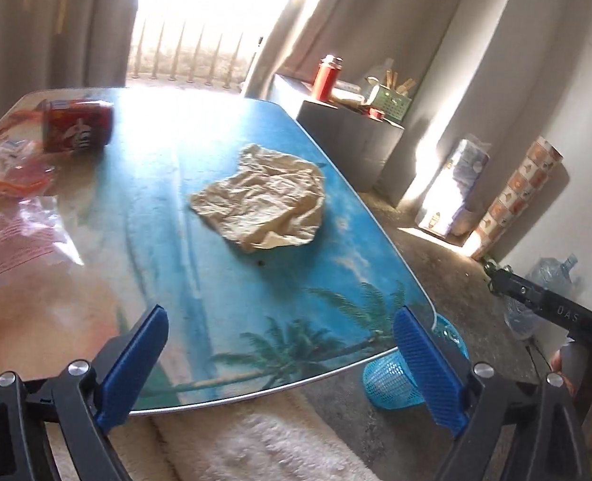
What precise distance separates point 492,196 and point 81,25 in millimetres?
2176

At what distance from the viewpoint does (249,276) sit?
0.843ft

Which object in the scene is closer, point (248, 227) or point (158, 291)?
point (158, 291)

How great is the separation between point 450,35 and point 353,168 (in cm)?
88.9

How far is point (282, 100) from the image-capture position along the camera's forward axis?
1129mm

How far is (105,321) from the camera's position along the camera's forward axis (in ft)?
0.577

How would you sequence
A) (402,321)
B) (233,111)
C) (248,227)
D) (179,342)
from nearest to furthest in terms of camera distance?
(402,321) → (179,342) → (248,227) → (233,111)

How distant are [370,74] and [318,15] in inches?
14.97

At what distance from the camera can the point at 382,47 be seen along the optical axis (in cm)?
113.4

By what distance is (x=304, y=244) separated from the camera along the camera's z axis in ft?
1.024

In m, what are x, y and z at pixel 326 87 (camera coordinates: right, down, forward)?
(0.125, -0.581, 1.002)

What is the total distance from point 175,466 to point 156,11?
2.342m

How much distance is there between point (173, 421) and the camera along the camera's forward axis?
0.163m

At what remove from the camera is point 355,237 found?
0.355m

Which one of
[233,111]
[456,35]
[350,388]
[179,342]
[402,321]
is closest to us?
[402,321]

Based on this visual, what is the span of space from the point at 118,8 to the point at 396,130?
127.2 cm

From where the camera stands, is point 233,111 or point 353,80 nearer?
point 233,111

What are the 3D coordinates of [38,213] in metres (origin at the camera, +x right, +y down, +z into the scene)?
(-0.218, -0.021, 0.174)

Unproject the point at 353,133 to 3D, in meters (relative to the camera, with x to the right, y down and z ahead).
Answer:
(0.247, -0.449, 1.162)

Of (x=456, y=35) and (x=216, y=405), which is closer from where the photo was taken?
(x=216, y=405)

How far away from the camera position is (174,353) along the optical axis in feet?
0.601

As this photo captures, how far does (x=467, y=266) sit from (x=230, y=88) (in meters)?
2.081

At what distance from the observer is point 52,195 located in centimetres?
22.0
